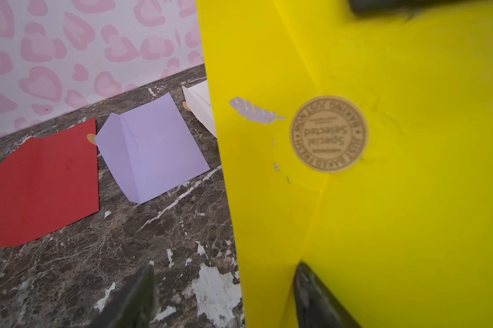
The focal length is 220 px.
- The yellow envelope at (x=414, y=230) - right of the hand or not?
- yes
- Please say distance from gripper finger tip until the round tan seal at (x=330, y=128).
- Something like 0.072 m.
